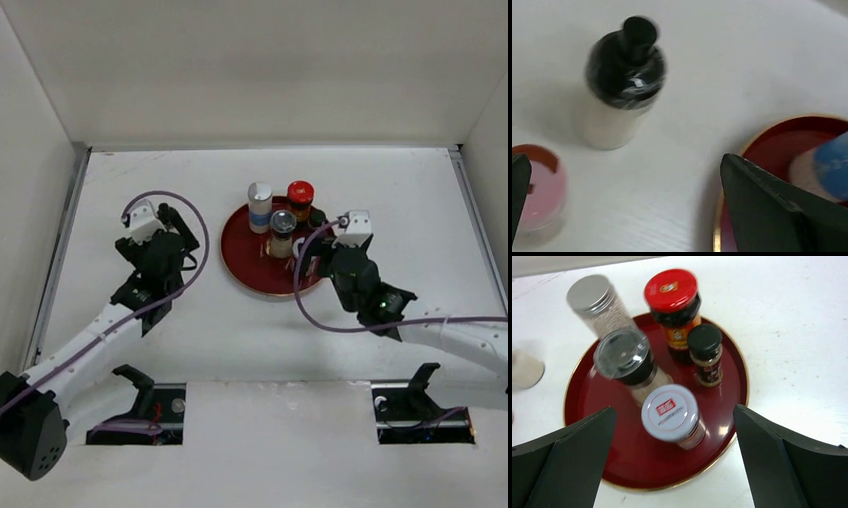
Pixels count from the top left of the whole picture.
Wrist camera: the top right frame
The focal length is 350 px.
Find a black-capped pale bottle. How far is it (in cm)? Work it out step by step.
Location: (624, 83)
Endpoints: (585, 78), (662, 87)
Size in the image = √((662 - 585)² + (87 - 78)²) = 78 px
True size ≈ 5.6 cm
Depth = focal length · true size / size in the image = 350 · 5.6 / 78 = 25.1 cm
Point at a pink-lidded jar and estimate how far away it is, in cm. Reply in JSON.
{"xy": [538, 186], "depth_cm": 20.9}
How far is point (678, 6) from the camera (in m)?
0.433
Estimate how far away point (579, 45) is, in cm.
37.6
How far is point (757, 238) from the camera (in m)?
0.105
